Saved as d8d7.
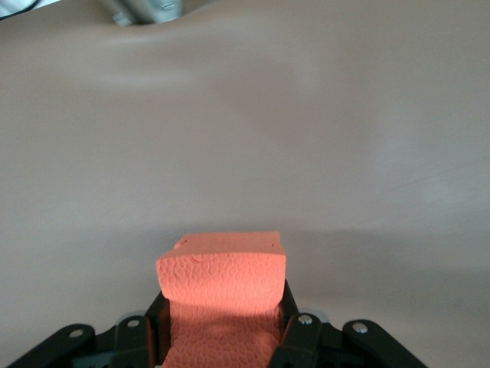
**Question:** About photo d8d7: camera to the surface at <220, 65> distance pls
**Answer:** It's 327 mm away.

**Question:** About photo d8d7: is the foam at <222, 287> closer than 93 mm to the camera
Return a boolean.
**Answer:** False

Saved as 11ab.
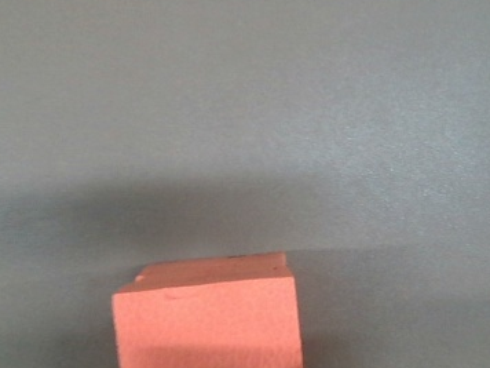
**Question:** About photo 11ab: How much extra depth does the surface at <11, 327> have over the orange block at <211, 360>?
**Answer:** Roughly 65 mm farther from the camera.

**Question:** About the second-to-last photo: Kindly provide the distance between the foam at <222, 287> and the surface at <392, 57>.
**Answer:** Straight line: 276 mm.

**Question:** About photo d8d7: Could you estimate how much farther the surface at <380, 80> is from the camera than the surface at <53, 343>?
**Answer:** I'd say 185 mm.

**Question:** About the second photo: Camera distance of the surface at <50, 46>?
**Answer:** About 235 mm from the camera.

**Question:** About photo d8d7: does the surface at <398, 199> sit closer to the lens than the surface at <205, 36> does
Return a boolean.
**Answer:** True

